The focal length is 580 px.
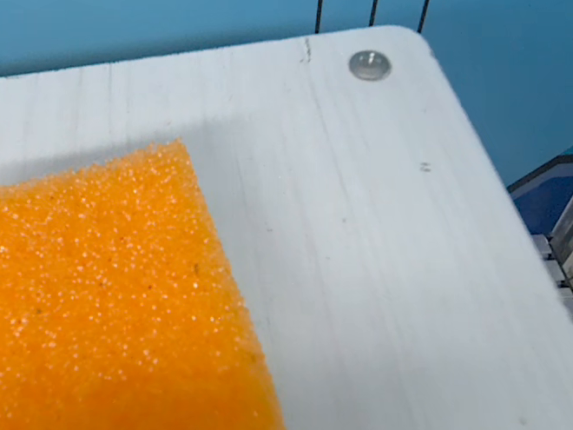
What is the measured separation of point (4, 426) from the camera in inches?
3.69

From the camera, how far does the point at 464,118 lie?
0.180 metres

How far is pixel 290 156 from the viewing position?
0.169 meters

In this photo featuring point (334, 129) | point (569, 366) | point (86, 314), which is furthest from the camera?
point (334, 129)

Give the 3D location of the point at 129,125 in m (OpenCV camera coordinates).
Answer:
(-0.049, -0.025, 0.175)

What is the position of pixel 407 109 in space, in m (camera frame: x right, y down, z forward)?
(0.032, -0.028, 0.182)

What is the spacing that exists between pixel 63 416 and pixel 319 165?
9.6cm

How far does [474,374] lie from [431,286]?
0.021m

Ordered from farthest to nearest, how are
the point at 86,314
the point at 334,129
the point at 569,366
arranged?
the point at 334,129 → the point at 569,366 → the point at 86,314

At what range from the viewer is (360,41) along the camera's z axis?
0.662 ft

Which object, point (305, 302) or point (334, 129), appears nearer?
point (305, 302)

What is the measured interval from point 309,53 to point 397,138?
44mm

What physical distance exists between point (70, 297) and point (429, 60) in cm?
13.3

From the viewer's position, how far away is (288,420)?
0.394 ft

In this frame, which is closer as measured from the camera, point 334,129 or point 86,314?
point 86,314

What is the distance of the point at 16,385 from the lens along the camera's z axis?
0.099 m

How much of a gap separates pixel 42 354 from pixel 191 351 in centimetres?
2.9

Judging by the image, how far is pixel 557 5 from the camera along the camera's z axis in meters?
0.465

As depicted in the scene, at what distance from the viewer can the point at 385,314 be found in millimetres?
138

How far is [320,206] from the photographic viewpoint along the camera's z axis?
0.157 m

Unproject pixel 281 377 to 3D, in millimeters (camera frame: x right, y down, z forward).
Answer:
(-2, 33, 126)

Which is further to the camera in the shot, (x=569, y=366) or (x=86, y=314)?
(x=569, y=366)

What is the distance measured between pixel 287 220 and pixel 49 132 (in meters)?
0.078
